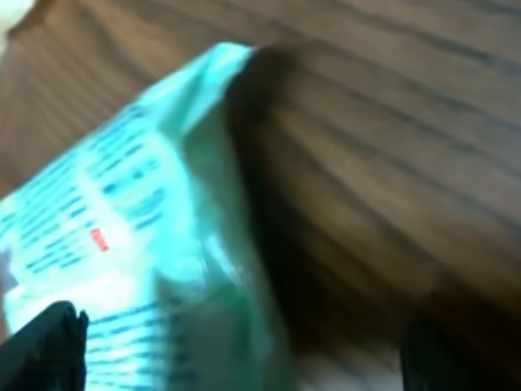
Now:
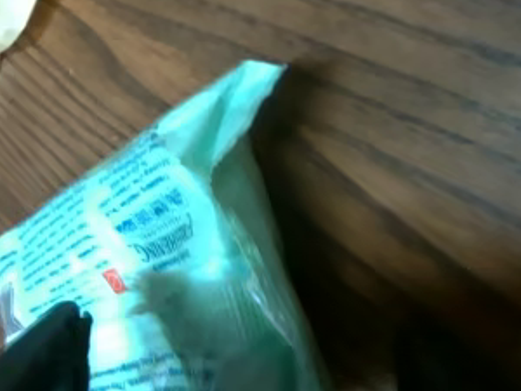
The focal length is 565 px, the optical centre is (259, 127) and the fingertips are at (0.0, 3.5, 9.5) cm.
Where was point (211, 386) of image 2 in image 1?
[177, 331]
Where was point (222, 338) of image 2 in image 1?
[188, 288]
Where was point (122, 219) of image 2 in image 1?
[107, 183]
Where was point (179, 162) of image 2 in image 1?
[156, 130]
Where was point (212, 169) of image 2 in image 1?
[184, 137]
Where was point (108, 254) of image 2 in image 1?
[94, 215]
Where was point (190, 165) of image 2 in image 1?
[165, 134]
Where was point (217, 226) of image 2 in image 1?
[188, 190]
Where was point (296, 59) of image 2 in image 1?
[268, 43]
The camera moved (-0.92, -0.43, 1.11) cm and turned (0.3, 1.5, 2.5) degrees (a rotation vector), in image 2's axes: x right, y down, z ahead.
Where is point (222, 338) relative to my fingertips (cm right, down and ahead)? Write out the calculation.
Same point in image 1: (188, 288)
Lens distortion: small
With the camera's turn undone = (188, 288) rotated by (-0.3, -1.5, -2.5) degrees = (180, 295)
Disparity in y = 295 − 338 = -43 px
Pixels from centre = 295 − 127 = 168 px
Depth = (focal length × move down − pixels from centre × move ahead) ÷ disparity = (565 × (-0.43) − 168 × 1.11) ÷ (-43) = (-242.95 − 186.48) ÷ (-43) = -429.43 ÷ (-43) = 10.0 cm
Right of the camera = (x − centre x) × depth ÷ focal length = (222 − 259) × 10.0 ÷ 565 = -0.7 cm
Down from the camera = (y − centre y) × depth ÷ focal length = (338 − 127) × 10.0 ÷ 565 = 3.7 cm
Offset = (right, down, depth) − fingertips = (-0.7, 3.7, 10.0) − (0.0, 3.5, 9.5) = (-0.7, 0.2, 0.5) cm
Would the fingertips close on that exact spot? yes
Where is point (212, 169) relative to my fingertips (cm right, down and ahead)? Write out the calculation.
Same point in image 1: (184, 137)
Lens distortion: small
With the camera's turn undone = (184, 137) rotated by (-0.3, -1.5, -2.5) degrees = (169, 144)
Disparity in x = 169 − 212 = -43 px
Pixels from centre = 169 − 259 = -90 px
Depth = (focal length × move right − pixels from centre × move ahead) ÷ disparity = (565 × (-0.92) − (-90) × 1.11) ÷ (-43) = (-519.8 − (-99.9)) ÷ (-43) = -419.9 ÷ (-43) = 9.8 cm
Right of the camera = (x − centre x) × depth ÷ focal length = (212 − 259) × 9.8 ÷ 565 = -0.8 cm
Down from the camera = (y − centre y) × depth ÷ focal length = (169 − 127) × 9.8 ÷ 565 = 0.7 cm
Offset = (right, down, depth) − fingertips = (-0.8, 0.7, 9.8) − (0.0, 3.5, 9.5) = (-0.8, -2.8, 0.3) cm
Would the fingertips close on that exact spot? no
